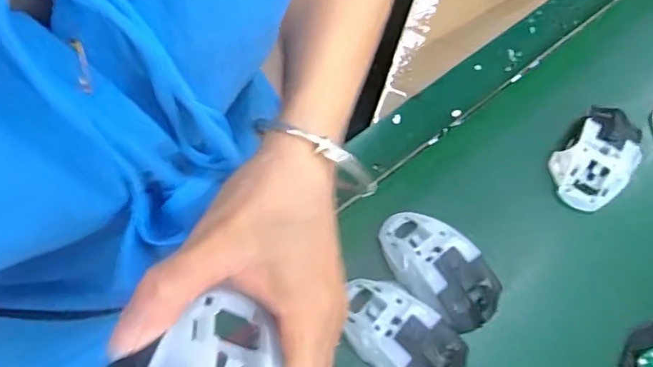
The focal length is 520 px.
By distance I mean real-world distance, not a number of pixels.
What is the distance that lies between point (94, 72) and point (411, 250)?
32.8 centimetres

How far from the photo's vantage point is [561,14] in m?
0.586

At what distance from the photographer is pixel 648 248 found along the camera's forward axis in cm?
48.1

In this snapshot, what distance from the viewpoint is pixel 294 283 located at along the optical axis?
20.6 centimetres

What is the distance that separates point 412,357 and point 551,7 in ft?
1.419

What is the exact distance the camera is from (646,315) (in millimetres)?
450

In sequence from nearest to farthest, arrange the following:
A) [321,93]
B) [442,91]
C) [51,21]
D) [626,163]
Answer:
1. [51,21]
2. [321,93]
3. [626,163]
4. [442,91]

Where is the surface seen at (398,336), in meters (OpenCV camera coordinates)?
(0.056, 0.120, 0.410)

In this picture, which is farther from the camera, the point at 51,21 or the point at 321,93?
the point at 321,93

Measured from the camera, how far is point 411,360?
1.322ft

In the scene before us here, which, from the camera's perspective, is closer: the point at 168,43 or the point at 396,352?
the point at 168,43

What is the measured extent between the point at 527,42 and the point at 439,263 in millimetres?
296

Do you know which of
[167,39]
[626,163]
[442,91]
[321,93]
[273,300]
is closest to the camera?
[167,39]

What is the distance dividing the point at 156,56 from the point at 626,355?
0.441 m

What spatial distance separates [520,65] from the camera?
56.4 centimetres

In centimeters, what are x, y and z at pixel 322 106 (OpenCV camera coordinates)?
(-0.2, -3.8, 25.1)

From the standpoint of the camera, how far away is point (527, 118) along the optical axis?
0.568 m

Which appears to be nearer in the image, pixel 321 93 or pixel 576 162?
pixel 321 93

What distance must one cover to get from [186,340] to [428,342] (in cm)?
26.3

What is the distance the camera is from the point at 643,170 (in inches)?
20.06

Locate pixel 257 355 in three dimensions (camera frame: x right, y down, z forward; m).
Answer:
(-0.027, 0.066, 0.202)

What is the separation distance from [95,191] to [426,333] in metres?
0.297

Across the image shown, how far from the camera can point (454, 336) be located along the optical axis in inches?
16.29
